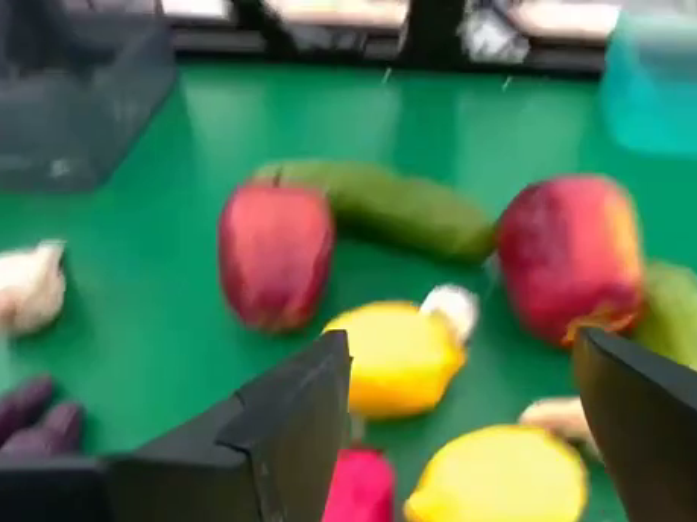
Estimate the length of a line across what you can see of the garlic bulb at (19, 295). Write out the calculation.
True size ~ 4.4 cm
Edge pixels: (7, 250), (29, 332)
Apparent size = sqrt((29 - 7)**2 + (332 - 250)**2) = 85 px
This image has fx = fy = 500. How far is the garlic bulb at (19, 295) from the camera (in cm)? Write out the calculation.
Depth = focal length * true size / apparent size = 500 * 4.4 / 85 = 25.9 cm
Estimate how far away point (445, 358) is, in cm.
22.6
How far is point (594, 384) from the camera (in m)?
0.095
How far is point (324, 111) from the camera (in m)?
0.429
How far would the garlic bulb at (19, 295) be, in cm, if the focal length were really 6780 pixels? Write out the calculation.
Depth = focal length * true size / apparent size = 6780 * 4.4 / 85 = 351.0 cm
